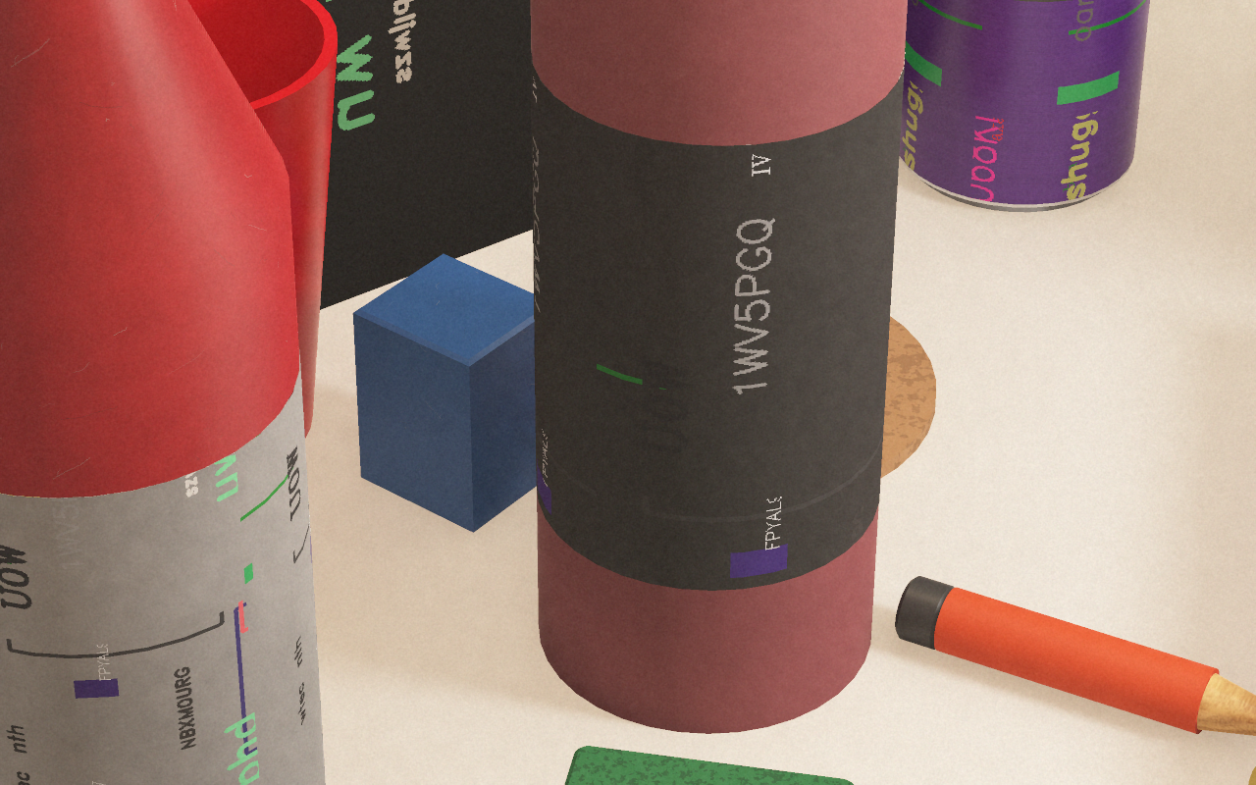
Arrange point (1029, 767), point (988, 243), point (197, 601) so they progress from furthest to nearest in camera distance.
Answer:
point (988, 243), point (1029, 767), point (197, 601)

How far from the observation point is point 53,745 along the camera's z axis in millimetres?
619

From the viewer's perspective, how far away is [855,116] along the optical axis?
690 mm

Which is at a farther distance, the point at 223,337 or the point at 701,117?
the point at 701,117

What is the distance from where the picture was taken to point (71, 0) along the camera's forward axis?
0.557 meters

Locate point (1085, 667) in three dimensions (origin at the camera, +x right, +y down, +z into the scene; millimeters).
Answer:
(100, 60, 769)

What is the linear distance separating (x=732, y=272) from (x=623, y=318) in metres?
0.026

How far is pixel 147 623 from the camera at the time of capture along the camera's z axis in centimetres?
60.6

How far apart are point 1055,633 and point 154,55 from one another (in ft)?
0.948

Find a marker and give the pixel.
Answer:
(1072,658)

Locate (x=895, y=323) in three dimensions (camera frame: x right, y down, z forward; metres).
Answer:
(0.068, -0.018, 0.893)

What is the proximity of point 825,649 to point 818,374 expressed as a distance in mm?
76

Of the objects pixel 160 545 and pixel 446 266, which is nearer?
pixel 160 545

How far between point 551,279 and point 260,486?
0.432 ft

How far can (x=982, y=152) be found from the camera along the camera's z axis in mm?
931

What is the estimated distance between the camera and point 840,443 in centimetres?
73.6

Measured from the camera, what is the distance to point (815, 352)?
0.717 meters

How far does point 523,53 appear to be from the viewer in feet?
4.339
